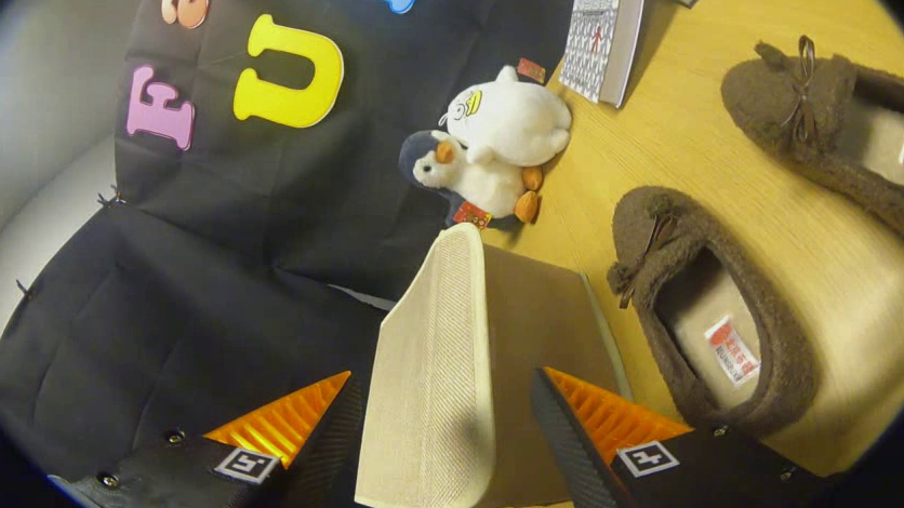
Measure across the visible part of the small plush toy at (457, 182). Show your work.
Physical size ≈ 22.9 cm
Edge pixels: (399, 161), (535, 212)
Size in pixels = √((535 − 399)² + (212 − 161)²) = 145 px
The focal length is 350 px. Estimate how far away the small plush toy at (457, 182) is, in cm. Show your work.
Depth = focal length × physical size ÷ size in pixels = 350 × 22.9 ÷ 145 = 55.3 cm
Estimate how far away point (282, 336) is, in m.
0.90
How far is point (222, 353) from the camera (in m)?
0.77
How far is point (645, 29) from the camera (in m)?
0.34
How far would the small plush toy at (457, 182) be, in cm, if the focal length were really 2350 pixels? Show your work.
Depth = focal length × physical size ÷ size in pixels = 2350 × 22.9 ÷ 145 = 371.1 cm
